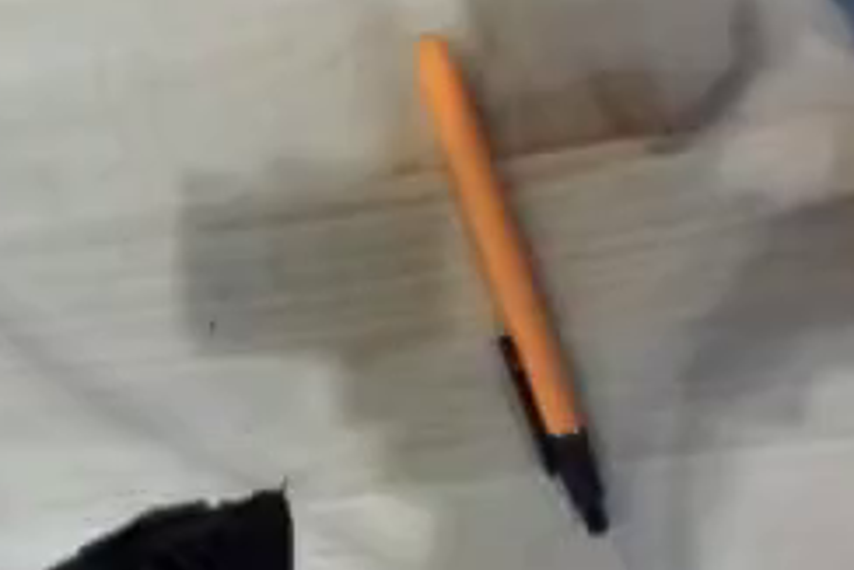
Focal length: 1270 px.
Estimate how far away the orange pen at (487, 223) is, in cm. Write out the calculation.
Physical span ≈ 14.5 cm
Edges: (424, 40), (594, 533)
Apparent span = sqrt((594 - 424)^2 + (533 - 40)^2) = 521 px
Depth = focal length * physical span / apparent span = 1270 * 14.5 / 521 = 35.3 cm
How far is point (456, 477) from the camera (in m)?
0.372
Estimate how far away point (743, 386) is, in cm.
35.7
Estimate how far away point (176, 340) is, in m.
0.363
